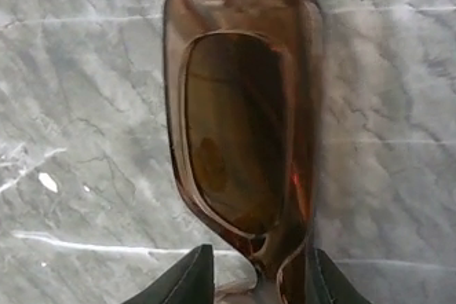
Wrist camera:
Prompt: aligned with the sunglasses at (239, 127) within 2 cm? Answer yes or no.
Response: no

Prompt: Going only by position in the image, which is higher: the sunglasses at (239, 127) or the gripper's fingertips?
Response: the sunglasses at (239, 127)

